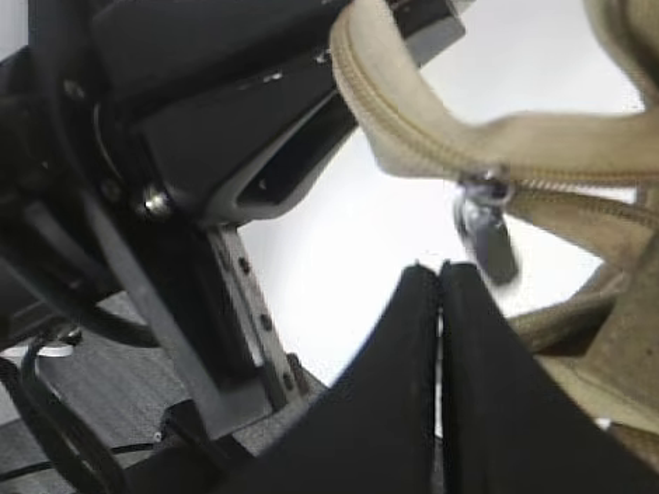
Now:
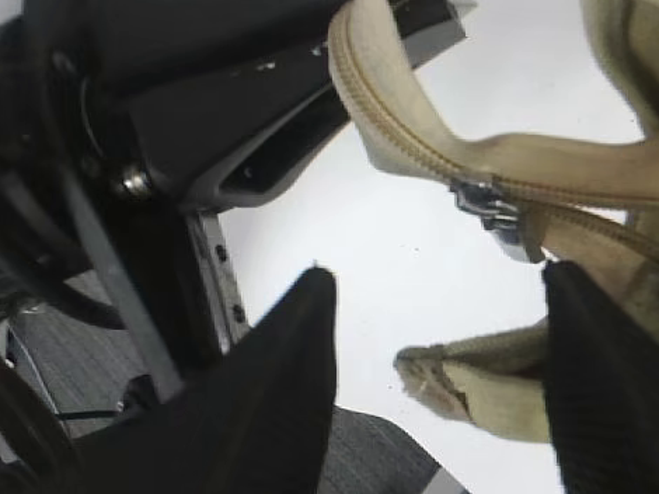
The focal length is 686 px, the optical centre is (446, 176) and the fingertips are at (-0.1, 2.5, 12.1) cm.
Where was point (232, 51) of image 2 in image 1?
[239, 67]
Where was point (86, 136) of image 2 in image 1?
[103, 161]
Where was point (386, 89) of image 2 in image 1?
[390, 87]
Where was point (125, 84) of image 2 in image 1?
[137, 106]
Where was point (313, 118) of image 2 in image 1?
[322, 126]
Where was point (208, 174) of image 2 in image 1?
[224, 189]
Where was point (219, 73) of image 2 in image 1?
[229, 89]
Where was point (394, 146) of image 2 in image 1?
[401, 144]
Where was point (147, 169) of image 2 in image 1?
[166, 188]
